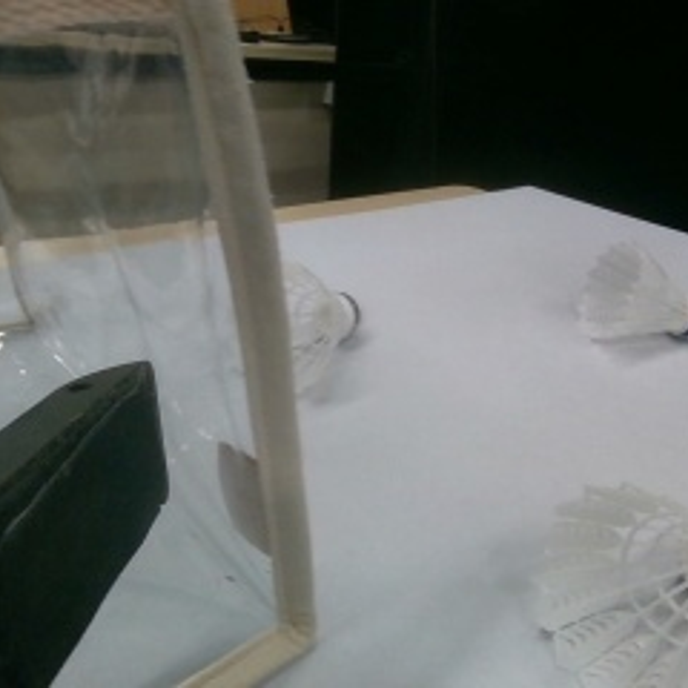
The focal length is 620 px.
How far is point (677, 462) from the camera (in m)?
0.27
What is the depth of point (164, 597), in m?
0.18
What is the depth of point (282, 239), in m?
0.48
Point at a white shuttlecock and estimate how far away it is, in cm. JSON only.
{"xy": [634, 305], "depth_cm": 37.4}
